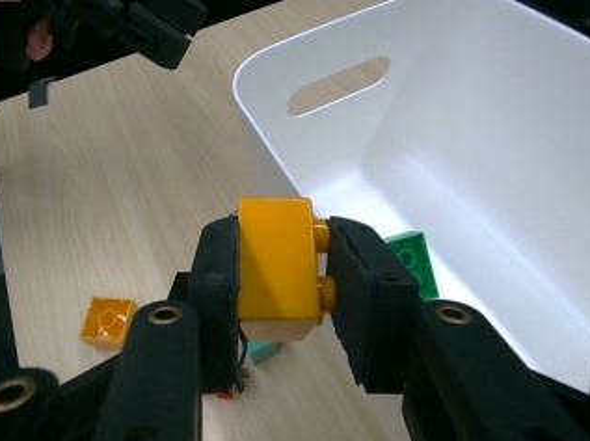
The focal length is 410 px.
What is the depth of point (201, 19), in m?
0.291
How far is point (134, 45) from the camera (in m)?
0.248
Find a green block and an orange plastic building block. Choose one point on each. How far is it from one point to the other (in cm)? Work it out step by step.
Green block: at (406, 244), depth ~ 27.8 cm
Orange plastic building block: at (110, 311), depth ~ 29.0 cm
Gap across the image ~ 21.4 cm
Depth gap = 29.0 - 27.8 = 1.2 cm
Straight-line distance = sqrt(gap across the image**2 + depth gap**2) = sqrt(21.4**2 + 1.2**2) = 21.4 cm
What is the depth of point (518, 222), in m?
0.295
